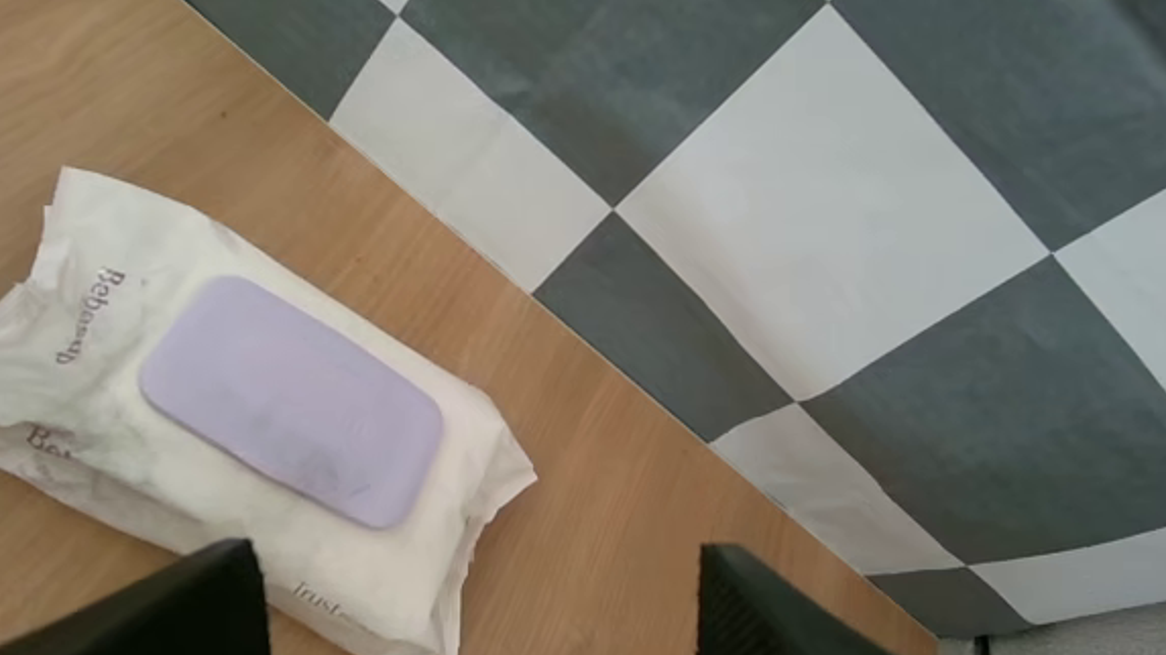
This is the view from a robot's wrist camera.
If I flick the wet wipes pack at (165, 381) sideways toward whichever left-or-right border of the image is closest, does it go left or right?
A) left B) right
A) left
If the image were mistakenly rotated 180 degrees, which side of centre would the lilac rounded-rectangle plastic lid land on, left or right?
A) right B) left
A) right
